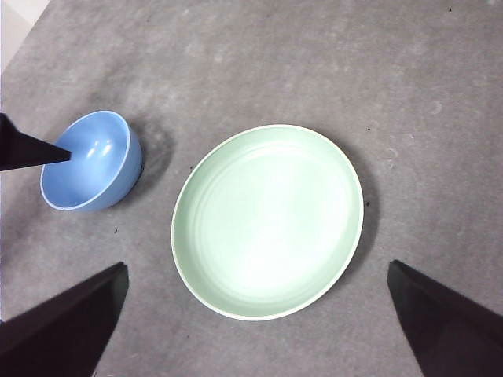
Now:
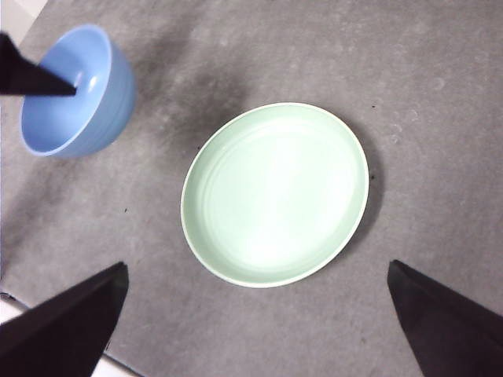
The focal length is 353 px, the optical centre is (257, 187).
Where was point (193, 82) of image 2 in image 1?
[187, 100]
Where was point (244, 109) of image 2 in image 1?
[238, 129]
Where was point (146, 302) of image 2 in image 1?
[134, 330]
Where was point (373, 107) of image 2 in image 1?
[369, 130]
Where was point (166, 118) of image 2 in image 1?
[159, 135]
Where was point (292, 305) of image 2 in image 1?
[284, 338]
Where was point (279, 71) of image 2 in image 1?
[273, 90]
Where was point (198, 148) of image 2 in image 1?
[191, 167]
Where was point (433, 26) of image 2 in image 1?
[430, 47]
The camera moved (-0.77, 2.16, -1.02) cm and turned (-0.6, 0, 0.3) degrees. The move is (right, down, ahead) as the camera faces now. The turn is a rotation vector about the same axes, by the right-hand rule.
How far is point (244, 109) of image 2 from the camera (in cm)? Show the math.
In image 1: (238, 129)
Lens distortion: small
With the camera's turn undone = (238, 129) rotated by (0.6, 0, -0.3) degrees = (238, 125)
Shift in y = 125 − 109 = 16 px
Pixels from centre = 125 − 187 = -62 px
Depth = (focal length × move down − pixels from centre × move ahead) ÷ shift = (353 × 2.16 − (-62) × (-1.02)) ÷ 16 = (762.48 − 63.24) ÷ 16 = 699.24 ÷ 16 = 43.7 cm
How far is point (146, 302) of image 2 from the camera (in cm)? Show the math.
In image 1: (134, 330)
Lens distortion: small
With the camera's turn undone = (134, 330) rotated by (0.6, 0, -0.3) degrees = (135, 326)
Shift in y = 326 − 302 = 24 px
Pixels from centre = 326 − 187 = 139 px
Depth = (focal length × move down − pixels from centre × move ahead) ÷ shift = (353 × 2.16 − 139 × (-1.02)) ÷ 24 = (762.48 − (-141.78)) ÷ 24 = 904.26 ÷ 24 = 37.7 cm
